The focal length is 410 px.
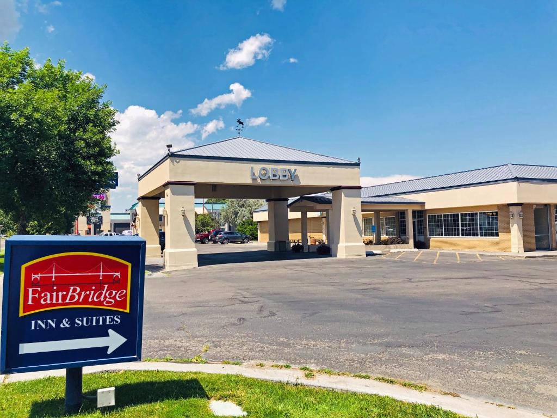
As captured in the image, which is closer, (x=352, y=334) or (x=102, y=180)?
(x=352, y=334)

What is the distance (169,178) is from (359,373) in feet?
58.8

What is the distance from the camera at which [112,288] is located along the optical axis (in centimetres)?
458

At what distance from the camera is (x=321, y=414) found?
4.31 m

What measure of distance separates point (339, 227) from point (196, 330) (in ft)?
63.2

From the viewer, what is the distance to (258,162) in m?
24.0

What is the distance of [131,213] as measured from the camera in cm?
6462

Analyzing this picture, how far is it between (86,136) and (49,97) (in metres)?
2.37

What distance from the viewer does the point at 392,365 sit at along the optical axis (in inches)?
234

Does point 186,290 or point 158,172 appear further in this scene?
point 158,172

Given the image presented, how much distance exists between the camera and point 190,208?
2214cm

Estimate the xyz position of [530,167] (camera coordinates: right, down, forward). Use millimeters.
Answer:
(18952, -3135, 30922)

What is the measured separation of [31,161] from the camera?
1873cm

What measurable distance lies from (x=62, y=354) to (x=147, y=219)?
28056 mm

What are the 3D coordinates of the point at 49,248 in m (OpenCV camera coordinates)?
(-2.37, 0.41, 4.23)

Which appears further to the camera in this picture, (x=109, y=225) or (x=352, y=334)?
(x=109, y=225)

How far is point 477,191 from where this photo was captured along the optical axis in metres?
29.6

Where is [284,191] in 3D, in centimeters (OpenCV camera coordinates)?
(49, -138, 3209)

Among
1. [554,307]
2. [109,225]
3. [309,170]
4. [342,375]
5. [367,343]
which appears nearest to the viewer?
[342,375]

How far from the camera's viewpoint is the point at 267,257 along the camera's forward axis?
27.4m

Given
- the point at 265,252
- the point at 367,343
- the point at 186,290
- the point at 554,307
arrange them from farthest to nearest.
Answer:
the point at 265,252, the point at 186,290, the point at 554,307, the point at 367,343

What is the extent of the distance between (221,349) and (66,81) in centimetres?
2220

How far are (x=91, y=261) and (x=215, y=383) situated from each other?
7.09ft
